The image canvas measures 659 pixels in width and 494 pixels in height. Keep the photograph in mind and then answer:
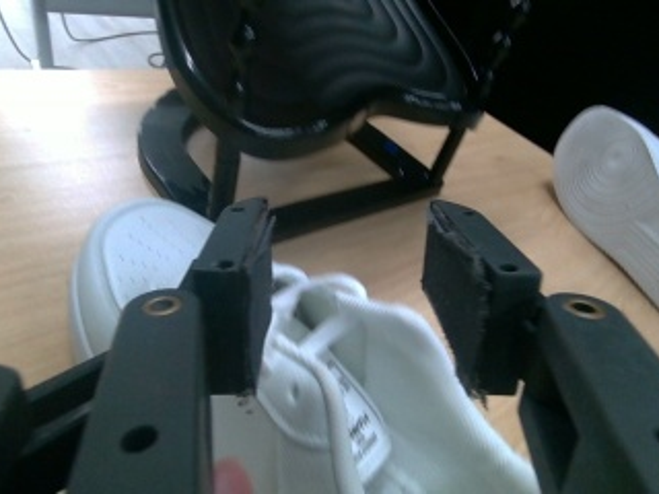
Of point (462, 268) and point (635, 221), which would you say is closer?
point (462, 268)

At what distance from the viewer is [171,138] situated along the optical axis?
1.262 feet

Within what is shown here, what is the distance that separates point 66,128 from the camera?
37.4 centimetres

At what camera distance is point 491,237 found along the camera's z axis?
3.77 inches

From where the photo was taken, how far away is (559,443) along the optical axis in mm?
73

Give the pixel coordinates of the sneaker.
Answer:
(326, 410)

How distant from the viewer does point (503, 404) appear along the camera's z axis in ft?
0.944

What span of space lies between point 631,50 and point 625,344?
75.7 centimetres

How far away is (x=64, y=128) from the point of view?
14.71 inches

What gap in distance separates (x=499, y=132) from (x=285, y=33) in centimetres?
43.9

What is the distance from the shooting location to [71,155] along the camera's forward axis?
1.150ft

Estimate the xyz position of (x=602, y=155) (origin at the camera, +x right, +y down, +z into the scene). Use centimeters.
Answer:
(28.5, -9.6, 47.1)

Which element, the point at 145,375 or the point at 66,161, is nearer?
the point at 145,375

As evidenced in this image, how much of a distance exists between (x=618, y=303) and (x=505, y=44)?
0.823 feet

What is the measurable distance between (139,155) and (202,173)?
60 millimetres

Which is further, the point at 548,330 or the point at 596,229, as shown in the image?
the point at 596,229

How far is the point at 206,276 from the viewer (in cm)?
8.1

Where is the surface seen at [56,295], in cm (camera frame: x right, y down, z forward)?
(-15.9, 2.8, 25.5)
